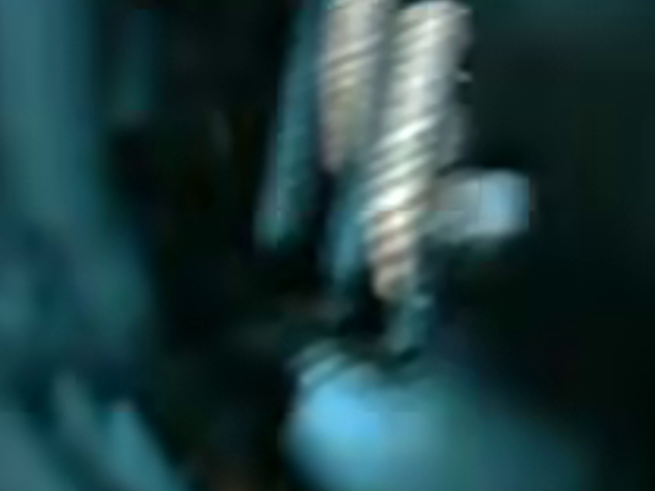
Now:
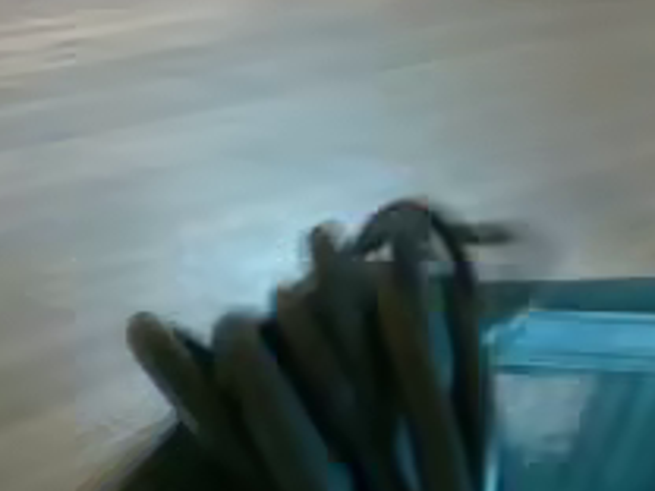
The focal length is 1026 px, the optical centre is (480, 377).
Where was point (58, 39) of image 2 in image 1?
out of view
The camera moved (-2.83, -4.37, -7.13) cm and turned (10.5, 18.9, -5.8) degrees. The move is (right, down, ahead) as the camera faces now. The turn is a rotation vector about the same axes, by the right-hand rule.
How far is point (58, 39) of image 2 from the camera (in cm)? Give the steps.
In image 1: out of view, so can't triangulate
Estimated depth ≈ 27.0 cm
